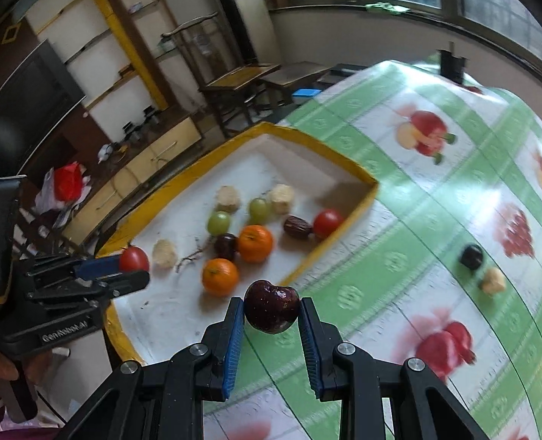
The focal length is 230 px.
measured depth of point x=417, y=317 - 6.5 in
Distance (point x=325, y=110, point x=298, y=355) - 12.6 in
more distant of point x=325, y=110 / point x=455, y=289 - point x=325, y=110
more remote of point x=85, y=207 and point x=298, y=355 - point x=85, y=207
